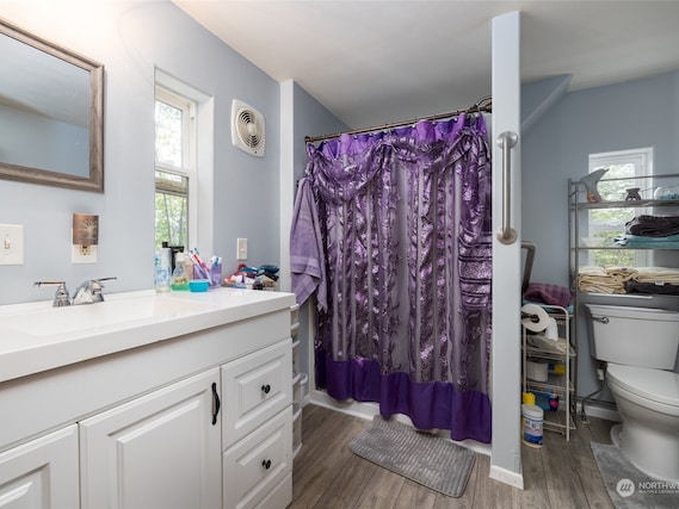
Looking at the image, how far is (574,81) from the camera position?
2.20 m

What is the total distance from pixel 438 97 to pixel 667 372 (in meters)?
2.25

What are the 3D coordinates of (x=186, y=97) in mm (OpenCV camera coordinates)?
(-813, -835, 1584)

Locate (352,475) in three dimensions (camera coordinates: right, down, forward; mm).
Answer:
(63, 1146, 1601)

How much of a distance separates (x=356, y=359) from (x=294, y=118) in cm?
174

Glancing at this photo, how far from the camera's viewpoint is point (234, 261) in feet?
5.88

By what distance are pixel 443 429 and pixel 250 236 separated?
169cm

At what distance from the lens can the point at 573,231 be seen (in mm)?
2279

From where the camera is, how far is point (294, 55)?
1849mm

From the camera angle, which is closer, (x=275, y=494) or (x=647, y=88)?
(x=275, y=494)

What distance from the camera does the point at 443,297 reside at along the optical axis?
189 cm

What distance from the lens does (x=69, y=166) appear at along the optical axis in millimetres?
1038

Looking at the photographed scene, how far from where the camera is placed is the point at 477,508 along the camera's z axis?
55.7 inches

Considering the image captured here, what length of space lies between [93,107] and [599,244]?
3040mm

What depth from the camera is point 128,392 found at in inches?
29.3

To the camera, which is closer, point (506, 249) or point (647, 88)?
point (506, 249)

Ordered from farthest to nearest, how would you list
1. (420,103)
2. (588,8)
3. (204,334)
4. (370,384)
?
(420,103) → (370,384) → (588,8) → (204,334)

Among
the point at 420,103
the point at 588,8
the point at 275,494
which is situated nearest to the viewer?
the point at 275,494

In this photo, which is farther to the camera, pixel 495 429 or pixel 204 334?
pixel 495 429

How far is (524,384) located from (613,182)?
1.54 metres

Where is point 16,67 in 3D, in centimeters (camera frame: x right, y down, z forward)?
(-103, -60, 93)

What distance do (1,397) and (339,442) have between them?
66.9 inches

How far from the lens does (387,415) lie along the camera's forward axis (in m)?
2.03
